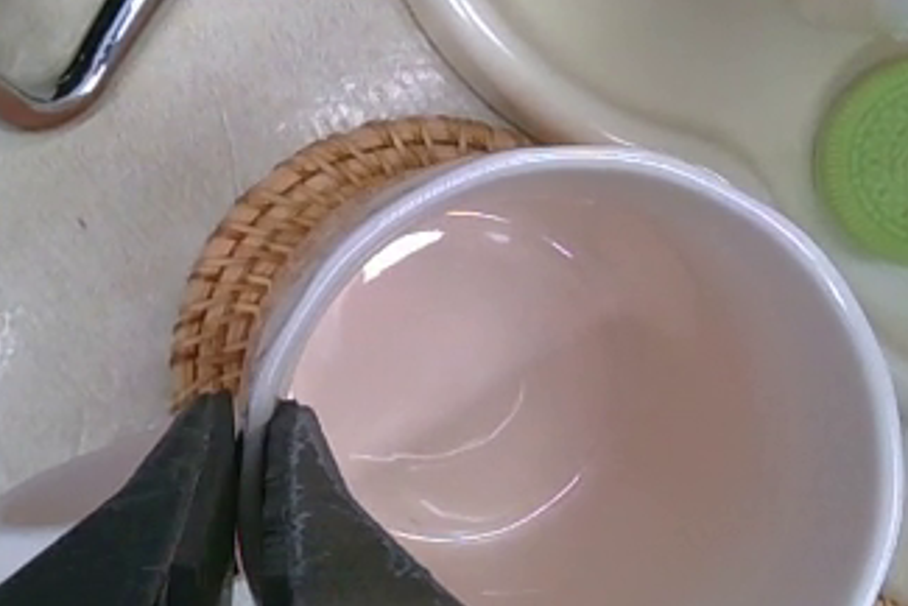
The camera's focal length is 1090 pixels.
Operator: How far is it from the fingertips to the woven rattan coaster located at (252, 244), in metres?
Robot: Approx. 0.082m.
